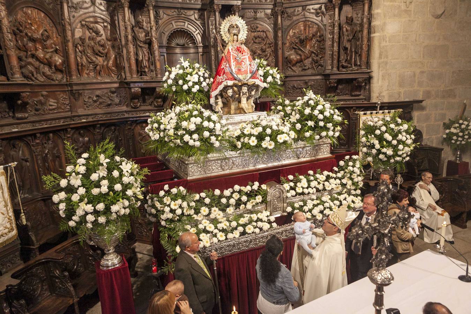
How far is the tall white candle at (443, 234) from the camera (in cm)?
366.8
